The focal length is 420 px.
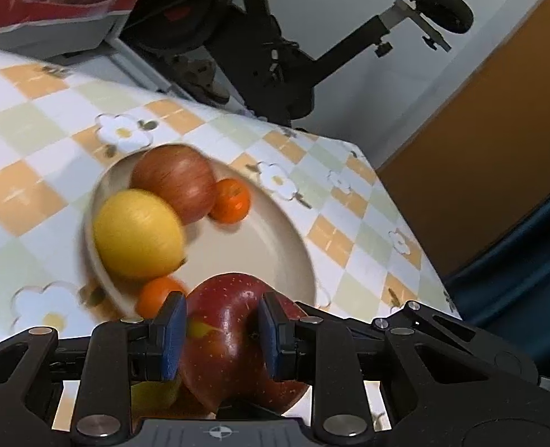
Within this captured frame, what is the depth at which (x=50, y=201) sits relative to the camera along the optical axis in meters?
0.27

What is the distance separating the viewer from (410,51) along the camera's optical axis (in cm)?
129.0

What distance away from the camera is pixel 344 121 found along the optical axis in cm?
149.1

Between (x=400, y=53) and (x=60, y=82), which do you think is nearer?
(x=60, y=82)

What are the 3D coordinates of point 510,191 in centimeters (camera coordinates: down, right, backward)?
(-6.5, 53.1, -83.0)

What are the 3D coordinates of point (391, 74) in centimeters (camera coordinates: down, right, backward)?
(-50.7, 41.5, -135.3)

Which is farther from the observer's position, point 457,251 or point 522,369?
point 457,251

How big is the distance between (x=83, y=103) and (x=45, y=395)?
348 mm

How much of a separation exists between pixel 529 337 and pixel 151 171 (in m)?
0.74

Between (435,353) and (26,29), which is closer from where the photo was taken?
(435,353)

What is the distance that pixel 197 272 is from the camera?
0.32 m

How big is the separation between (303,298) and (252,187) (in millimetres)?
115

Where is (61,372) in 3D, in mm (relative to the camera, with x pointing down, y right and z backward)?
(37, -50, -87)

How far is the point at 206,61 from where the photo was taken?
54.42 inches

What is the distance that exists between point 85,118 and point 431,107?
1.28m

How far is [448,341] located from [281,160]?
13.71 inches

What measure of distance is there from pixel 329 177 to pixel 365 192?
69mm

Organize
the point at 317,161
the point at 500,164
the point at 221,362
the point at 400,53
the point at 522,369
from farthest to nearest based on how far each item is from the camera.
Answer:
the point at 400,53
the point at 500,164
the point at 317,161
the point at 522,369
the point at 221,362

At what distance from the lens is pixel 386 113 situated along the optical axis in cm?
142.5

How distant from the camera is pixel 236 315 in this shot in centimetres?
15.7

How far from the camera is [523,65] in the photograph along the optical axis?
70.7 cm

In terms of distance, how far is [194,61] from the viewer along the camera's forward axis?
4.544 ft

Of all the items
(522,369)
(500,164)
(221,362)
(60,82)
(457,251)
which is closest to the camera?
(221,362)
